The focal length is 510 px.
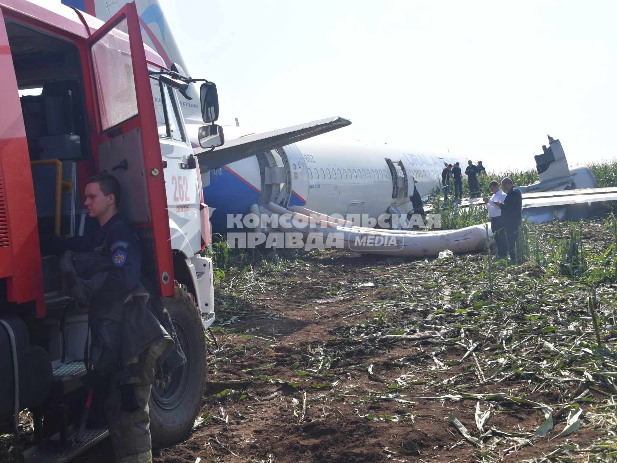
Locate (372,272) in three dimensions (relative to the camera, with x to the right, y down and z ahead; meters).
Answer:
(1.38, 0.88, 11.21)

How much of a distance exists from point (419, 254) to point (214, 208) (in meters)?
4.99

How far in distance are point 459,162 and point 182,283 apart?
85.9 feet

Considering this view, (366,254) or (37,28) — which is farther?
(366,254)

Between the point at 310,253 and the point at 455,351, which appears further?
the point at 310,253

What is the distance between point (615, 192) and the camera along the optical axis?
17.4 m

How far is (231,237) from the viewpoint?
12.1 m

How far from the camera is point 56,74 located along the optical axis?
4.62 metres

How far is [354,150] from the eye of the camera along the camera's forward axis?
57.1 ft

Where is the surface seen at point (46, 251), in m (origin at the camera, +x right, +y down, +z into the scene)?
(-1.72, 0.13, 3.36)

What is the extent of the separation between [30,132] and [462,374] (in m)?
4.34

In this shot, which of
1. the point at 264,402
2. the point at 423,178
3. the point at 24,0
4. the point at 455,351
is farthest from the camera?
the point at 423,178

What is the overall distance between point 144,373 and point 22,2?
2445 mm

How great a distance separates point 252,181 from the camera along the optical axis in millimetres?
12538

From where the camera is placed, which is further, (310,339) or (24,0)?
(310,339)

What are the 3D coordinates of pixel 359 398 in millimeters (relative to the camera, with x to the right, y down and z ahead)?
(453, 1478, 4557)

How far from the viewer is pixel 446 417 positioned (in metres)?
3.99

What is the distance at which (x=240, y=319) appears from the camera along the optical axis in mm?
7870

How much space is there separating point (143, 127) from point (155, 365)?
5.09ft

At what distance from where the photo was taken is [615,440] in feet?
10.7

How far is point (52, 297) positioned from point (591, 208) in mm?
18265

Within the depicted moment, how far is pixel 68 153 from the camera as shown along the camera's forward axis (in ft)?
13.1

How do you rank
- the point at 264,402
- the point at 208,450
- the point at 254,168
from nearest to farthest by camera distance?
the point at 208,450, the point at 264,402, the point at 254,168
